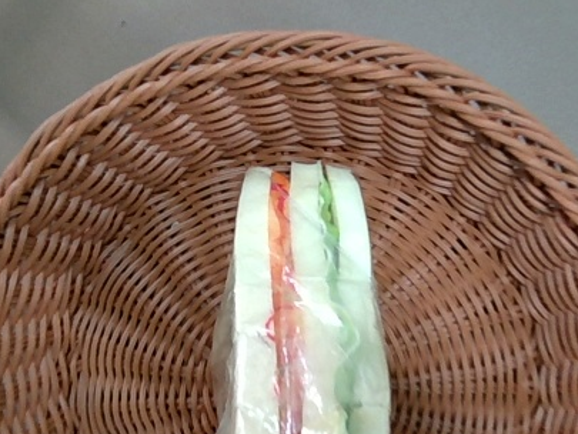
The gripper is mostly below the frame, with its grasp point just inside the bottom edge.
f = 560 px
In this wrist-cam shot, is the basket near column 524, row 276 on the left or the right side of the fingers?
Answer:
Right
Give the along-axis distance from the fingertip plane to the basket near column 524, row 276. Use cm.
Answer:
~7.2 cm
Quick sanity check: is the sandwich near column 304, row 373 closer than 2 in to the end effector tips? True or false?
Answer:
True
